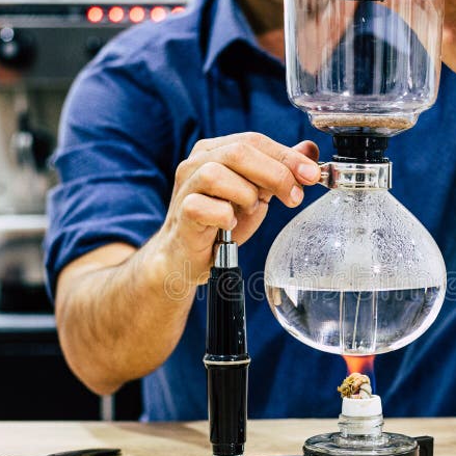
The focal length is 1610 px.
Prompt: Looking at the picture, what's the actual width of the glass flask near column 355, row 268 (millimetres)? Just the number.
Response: 109

